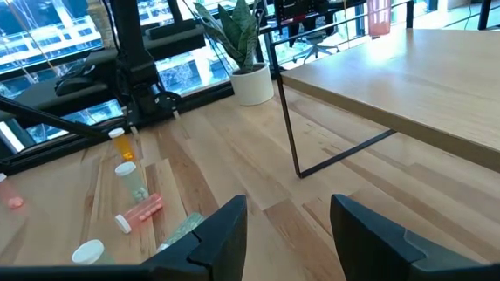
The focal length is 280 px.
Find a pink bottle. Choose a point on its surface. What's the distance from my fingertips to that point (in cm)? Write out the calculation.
Where the fingertips would meet: at (294, 206), depth ≈ 10.9 cm
Pink bottle: at (127, 221), depth ≈ 36.5 cm
Forward = object depth − fingertip depth = 36.5 − 10.9 = 25.6 cm
Right of the fingertips ≈ -19.1 cm
Down from the fingertips ≈ 6.3 cm
Total distance = √(forward² + right² + down²) = √(25.6² + (-19.1)² + 6.3²) = 32.6 cm
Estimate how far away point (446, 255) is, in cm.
6.1
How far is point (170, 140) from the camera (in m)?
0.600
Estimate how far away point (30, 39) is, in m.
3.046
